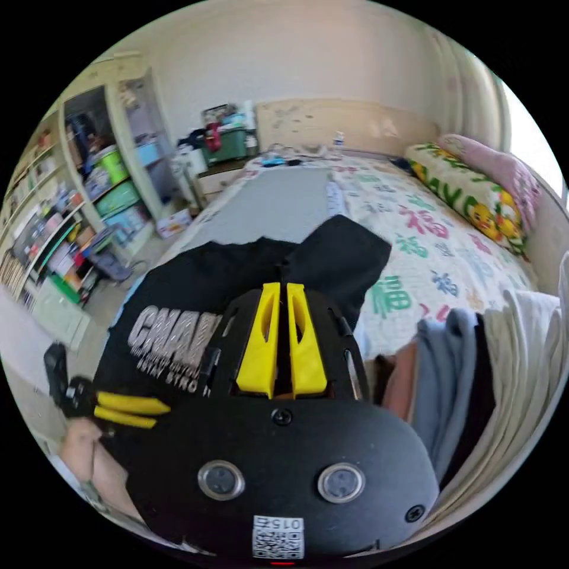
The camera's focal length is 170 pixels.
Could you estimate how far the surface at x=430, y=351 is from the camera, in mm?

144 millimetres

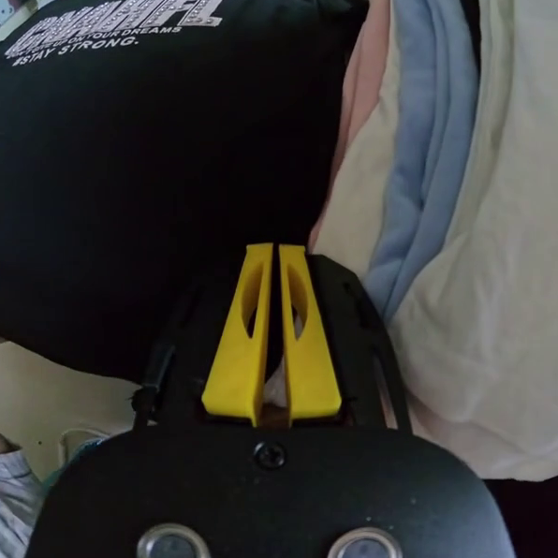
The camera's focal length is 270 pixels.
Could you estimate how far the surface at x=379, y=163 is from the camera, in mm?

152 millimetres

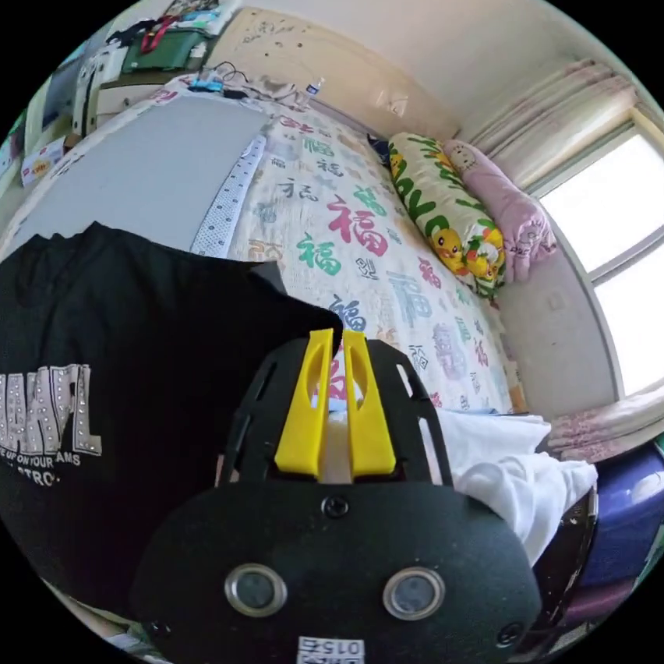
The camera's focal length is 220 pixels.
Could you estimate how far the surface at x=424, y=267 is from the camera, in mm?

769 millimetres

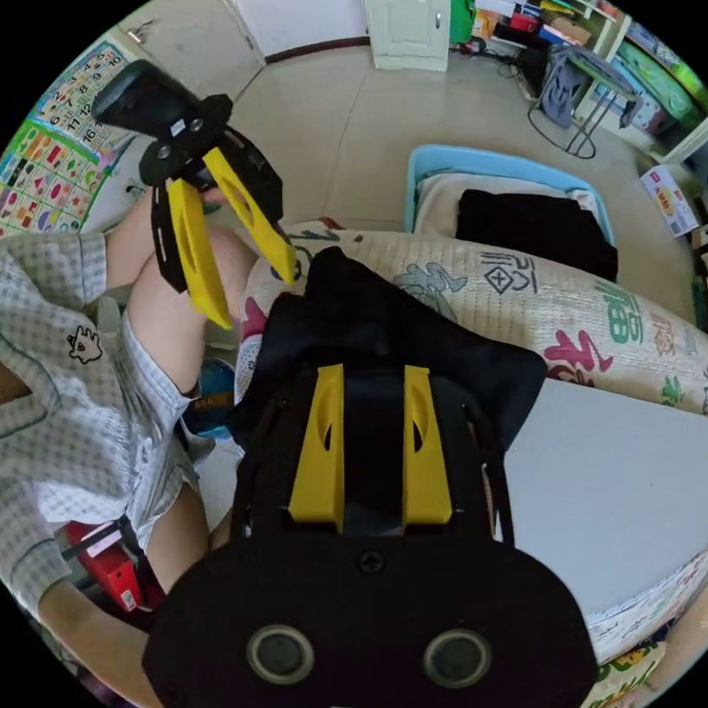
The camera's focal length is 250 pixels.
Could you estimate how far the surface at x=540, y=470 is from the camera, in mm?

225 millimetres

